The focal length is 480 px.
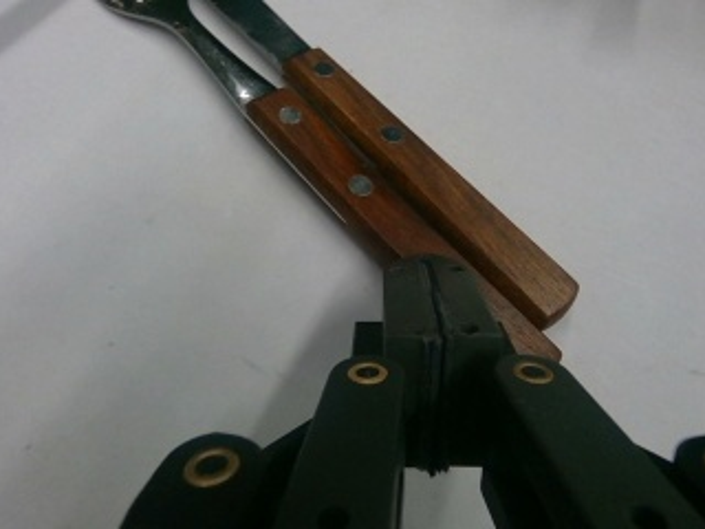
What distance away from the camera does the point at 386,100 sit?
5.69 inches

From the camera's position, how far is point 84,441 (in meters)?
0.09

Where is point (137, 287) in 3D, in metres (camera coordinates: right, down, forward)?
(-0.047, 0.005, 0.108)

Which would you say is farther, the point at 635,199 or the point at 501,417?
the point at 635,199

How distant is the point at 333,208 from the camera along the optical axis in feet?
0.39

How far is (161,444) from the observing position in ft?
0.31

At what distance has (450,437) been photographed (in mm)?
74

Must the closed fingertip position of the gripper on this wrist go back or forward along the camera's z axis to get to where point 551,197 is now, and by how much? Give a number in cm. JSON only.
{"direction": "forward", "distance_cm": 2.4}

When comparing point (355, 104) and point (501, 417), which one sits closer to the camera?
point (501, 417)

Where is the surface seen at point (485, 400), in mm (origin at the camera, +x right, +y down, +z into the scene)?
(20, 20, 70)

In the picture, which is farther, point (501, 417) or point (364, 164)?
point (364, 164)

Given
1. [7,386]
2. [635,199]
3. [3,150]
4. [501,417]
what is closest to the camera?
[501,417]

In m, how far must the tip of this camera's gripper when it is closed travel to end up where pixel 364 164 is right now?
0.04

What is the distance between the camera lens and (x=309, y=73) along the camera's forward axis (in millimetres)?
130

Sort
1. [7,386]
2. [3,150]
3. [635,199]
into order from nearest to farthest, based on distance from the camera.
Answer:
[7,386] < [3,150] < [635,199]

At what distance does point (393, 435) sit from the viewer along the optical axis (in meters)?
0.06

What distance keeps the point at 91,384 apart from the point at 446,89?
12.6 centimetres

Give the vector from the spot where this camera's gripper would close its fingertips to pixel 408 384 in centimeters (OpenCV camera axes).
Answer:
(-0.7, 1.1, -4.0)

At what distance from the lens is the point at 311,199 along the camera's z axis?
12.4 cm

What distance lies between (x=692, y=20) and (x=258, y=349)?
217 mm

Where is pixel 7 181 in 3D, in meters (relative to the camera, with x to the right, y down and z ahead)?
(-0.080, -0.019, 0.116)

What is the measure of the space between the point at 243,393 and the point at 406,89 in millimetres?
102

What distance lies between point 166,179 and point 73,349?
0.04 meters

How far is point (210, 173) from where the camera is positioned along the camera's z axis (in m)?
0.12

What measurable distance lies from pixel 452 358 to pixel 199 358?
0.06 meters

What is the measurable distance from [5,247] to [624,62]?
0.20 m

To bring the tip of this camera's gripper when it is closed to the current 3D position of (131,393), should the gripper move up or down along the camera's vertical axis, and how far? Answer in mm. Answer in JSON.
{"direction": "down", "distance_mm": 18}
